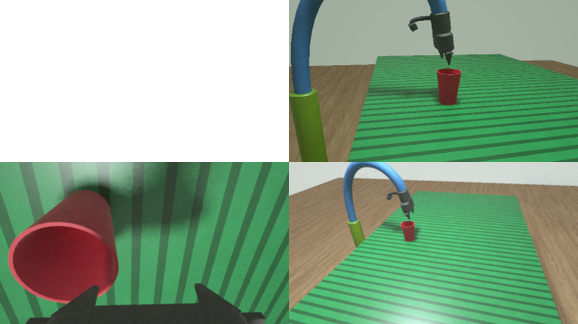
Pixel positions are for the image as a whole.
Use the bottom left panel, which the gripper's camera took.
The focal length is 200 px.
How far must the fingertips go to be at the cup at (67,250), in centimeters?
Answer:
roughly 12.1 cm
